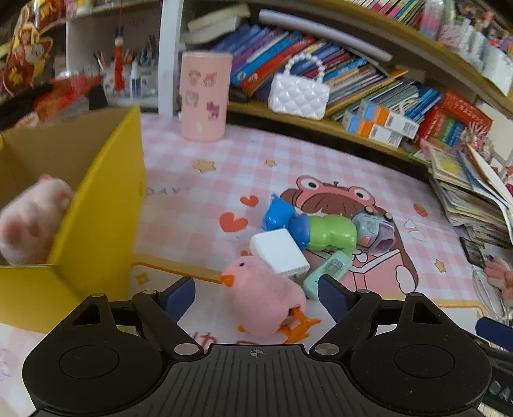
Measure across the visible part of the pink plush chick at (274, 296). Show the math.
Actual size ≈ 5.3 cm
Endpoints: (237, 318), (296, 283)
Size in pixels = √((296 - 237)² + (318 - 283)²) = 69 px
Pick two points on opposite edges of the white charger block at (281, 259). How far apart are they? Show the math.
Actual size ≈ 5.6 cm
Endpoints: (263, 232), (294, 279)
Size in pixels = √((294 - 263)² + (279 - 232)²) = 56 px
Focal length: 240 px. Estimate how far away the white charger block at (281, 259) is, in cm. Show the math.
Distance from the camera = focal length × actual size / size in pixels = 240 × 5.6 / 56 = 24.0 cm
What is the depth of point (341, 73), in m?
0.437
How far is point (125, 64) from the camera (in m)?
0.543
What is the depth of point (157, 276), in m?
0.212
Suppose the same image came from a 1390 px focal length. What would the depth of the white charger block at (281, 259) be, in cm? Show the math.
Distance from the camera = focal length × actual size / size in pixels = 1390 × 5.6 / 56 = 139.0 cm
